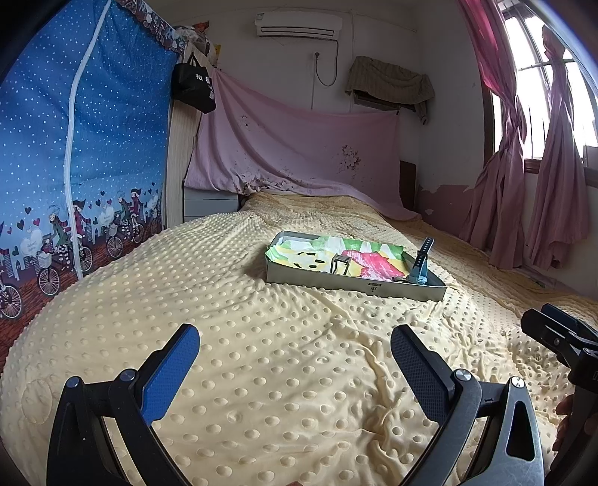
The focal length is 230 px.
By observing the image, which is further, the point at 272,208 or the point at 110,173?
the point at 272,208

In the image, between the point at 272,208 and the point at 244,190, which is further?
the point at 244,190

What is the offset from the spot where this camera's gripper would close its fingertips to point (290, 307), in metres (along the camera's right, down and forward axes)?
(-0.006, 0.030, 0.187)

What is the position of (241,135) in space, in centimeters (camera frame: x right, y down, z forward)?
(-41.5, -95.7, 154.9)

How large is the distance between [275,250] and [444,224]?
1.485 m

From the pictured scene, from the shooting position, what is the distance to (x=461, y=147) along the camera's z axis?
115.0cm

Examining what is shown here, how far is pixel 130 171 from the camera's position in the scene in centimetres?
77.3

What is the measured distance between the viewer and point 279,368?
0.210 metres

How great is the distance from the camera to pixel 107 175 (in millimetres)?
632

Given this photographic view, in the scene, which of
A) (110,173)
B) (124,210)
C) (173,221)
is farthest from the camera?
(173,221)

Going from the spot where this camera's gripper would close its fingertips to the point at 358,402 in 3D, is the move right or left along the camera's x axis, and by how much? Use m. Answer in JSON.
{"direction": "right", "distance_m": 0.057}

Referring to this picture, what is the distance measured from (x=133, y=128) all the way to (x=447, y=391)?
3.929 feet

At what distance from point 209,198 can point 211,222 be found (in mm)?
880

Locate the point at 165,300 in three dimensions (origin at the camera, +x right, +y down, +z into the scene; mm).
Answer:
(-168, 52, 262)

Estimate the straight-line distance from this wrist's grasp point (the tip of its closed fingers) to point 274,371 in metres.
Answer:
0.107

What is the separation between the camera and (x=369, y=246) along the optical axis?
0.587m

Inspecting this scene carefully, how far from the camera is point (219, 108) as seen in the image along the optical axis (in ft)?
4.845

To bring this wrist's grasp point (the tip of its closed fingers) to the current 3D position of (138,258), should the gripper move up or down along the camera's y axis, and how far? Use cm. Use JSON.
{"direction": "up", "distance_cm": 4.0}

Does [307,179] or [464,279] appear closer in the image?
[464,279]

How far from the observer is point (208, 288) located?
31.5 centimetres

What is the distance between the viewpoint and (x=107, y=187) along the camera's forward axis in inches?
25.47

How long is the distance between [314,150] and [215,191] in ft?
2.785

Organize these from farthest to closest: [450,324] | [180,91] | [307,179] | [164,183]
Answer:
[307,179], [164,183], [180,91], [450,324]

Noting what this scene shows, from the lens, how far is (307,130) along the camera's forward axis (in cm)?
166.6

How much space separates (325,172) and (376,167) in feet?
1.496

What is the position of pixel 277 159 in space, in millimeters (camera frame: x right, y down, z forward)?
(-133, -748, 1594)

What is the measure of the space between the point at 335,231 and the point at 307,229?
0.139m
